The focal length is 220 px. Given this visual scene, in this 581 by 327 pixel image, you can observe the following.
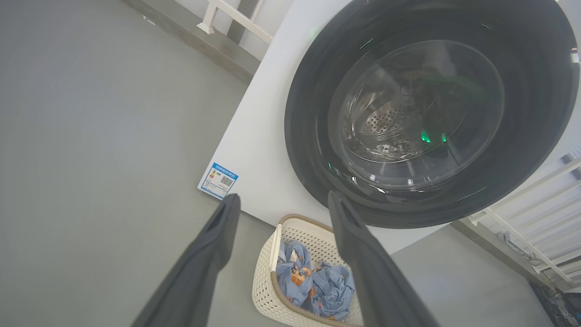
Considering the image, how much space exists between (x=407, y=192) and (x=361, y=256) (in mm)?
484

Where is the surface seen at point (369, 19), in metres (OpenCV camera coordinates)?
(0.112, -0.195, 0.306)

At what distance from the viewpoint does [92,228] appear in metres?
0.41

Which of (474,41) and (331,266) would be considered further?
(331,266)

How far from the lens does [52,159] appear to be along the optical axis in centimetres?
44.5

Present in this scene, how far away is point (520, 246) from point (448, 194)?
74.32 inches

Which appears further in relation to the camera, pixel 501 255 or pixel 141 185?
pixel 501 255

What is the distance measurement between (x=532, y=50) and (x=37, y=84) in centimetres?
100.1

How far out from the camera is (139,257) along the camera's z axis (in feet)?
1.40

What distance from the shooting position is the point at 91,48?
711mm

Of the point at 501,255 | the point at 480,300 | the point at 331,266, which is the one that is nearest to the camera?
the point at 331,266

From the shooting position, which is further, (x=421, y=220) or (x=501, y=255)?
(x=501, y=255)

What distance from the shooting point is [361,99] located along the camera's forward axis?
1.436 ft

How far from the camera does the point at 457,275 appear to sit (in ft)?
3.68

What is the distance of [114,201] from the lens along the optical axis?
1.524 ft

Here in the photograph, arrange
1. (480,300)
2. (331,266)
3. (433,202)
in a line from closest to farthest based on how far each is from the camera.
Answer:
(433,202), (331,266), (480,300)

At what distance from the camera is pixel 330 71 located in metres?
0.36

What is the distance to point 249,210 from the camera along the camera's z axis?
601 millimetres

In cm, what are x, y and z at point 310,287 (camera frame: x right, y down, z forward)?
(4.8, 28.8, 50.8)

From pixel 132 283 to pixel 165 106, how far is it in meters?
0.53

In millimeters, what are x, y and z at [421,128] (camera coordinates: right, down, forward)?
(277, -67, 466)

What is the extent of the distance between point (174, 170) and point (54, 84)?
1.248 feet

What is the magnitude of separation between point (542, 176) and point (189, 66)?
1.98 metres
